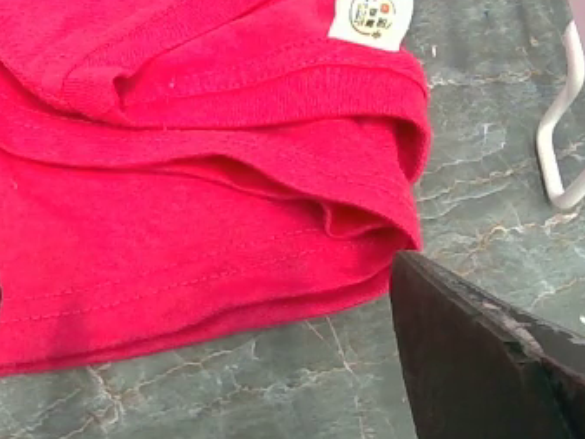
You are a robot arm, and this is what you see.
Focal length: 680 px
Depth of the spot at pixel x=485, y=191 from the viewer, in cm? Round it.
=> Looks like 24 centimetres.
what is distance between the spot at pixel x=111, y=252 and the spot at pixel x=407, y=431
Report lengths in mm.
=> About 100 millimetres, straight-line.
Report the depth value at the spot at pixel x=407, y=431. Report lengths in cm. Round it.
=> 20 centimetres.
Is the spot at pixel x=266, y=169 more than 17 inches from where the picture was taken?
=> no
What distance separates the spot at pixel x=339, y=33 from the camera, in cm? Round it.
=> Looks like 22 centimetres.
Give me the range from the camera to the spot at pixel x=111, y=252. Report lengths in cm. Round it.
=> I'd estimate 20 centimetres.
